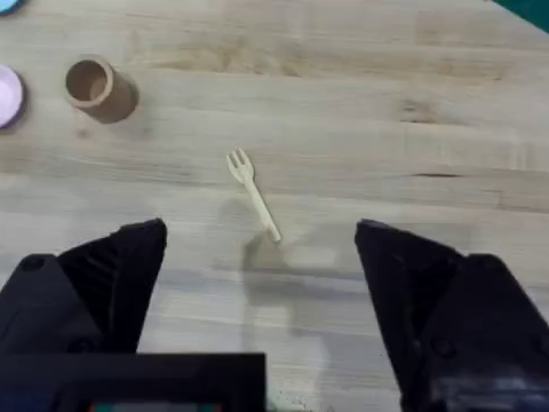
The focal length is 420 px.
Tell me how far into the scene point (517, 244) sits, measured from the camera. (in mm) Just the number.
461
What distance separates point (311, 373) from the camera? (in mm) Just the number.
453
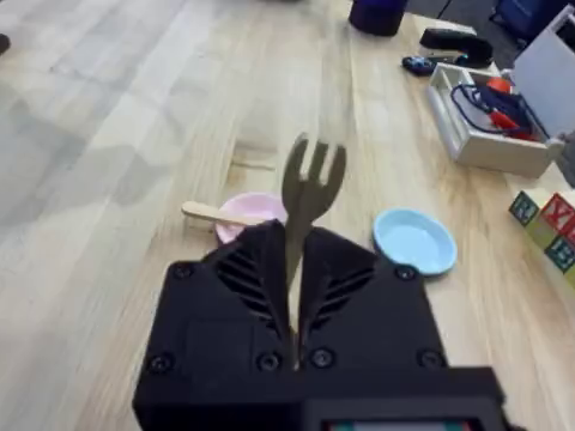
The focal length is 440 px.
Tell me how far into the scene point (389, 213) sits, measured from the camera. (in mm) Just the number.
418
What distance separates point (424, 162) from the camera? (in mm) Just the number.
511
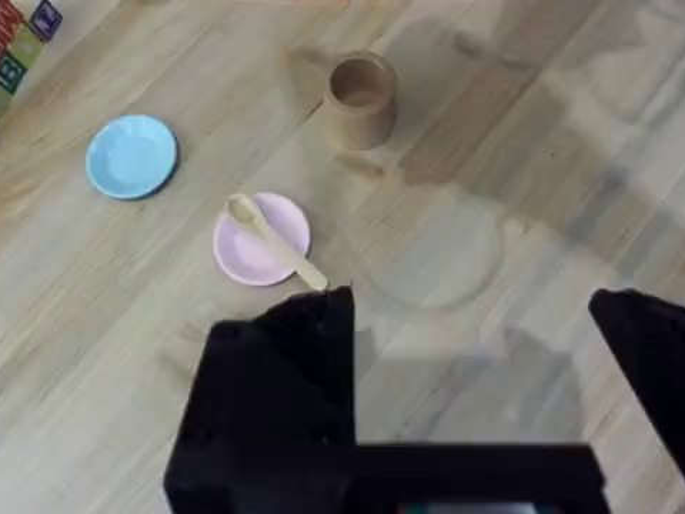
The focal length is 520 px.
Tell me how far into the scene point (234, 33) sits, measured from the camera. (in mm) Just the number.
496
What distance separates point (50, 404) from the camera? (in mm) Just the number.
413
